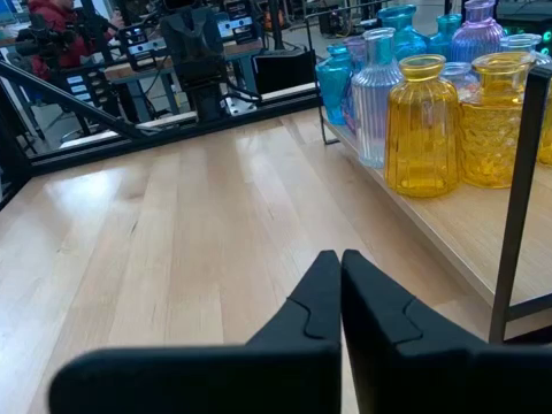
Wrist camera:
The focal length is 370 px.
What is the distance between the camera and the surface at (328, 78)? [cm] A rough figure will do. The surface at (328, 78) sits 46 cm from the camera.
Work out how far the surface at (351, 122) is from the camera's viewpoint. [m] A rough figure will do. Along the camera's viewing axis, the surface at (351, 122) is 0.44 m out.
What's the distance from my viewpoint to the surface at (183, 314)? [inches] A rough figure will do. Along the camera's viewing axis, the surface at (183, 314) is 13 in out.
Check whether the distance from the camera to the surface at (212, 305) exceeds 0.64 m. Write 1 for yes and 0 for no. 0
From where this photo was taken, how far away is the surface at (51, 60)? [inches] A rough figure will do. The estimated depth of the surface at (51, 60) from the camera is 85 in.
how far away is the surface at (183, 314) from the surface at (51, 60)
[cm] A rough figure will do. Measured in 3D, the distance from the surface at (51, 60) to the surface at (183, 314) is 236 cm.
